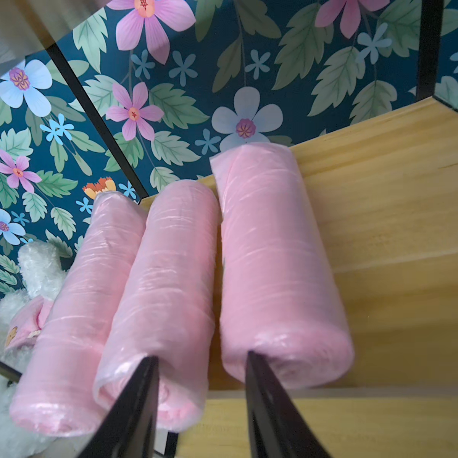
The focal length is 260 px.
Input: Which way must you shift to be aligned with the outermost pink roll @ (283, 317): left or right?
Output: Right.
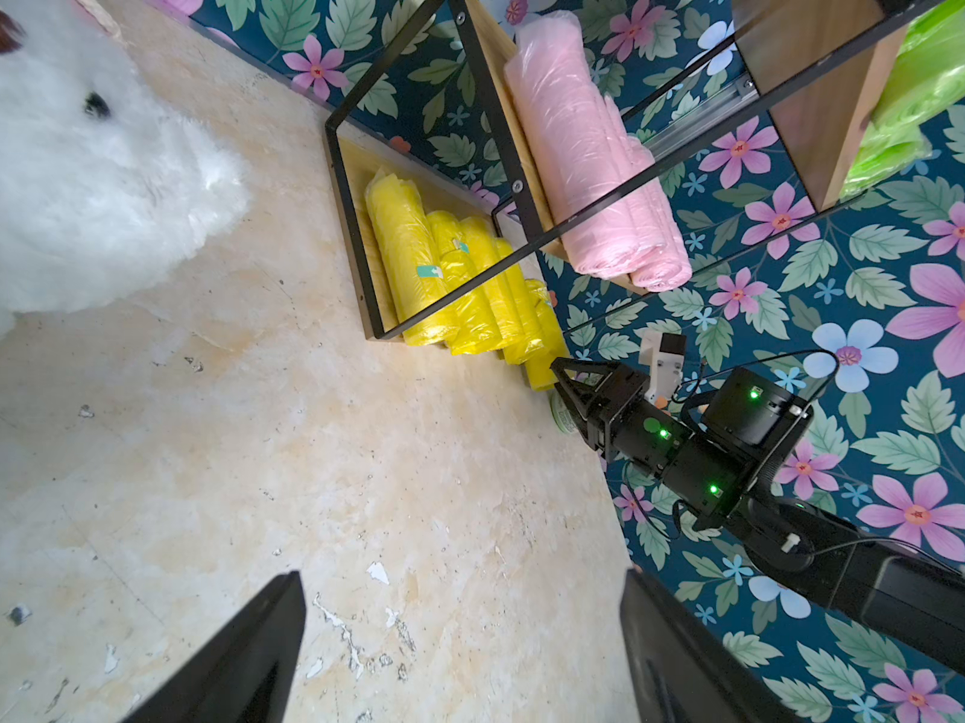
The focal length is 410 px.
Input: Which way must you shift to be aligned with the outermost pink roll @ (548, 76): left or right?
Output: Right.
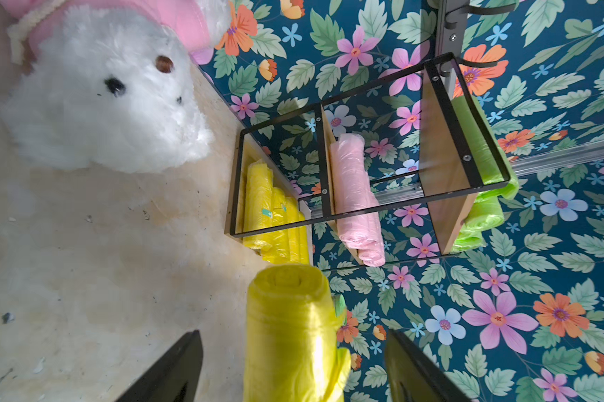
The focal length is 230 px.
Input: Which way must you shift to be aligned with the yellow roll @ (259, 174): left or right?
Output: Left.
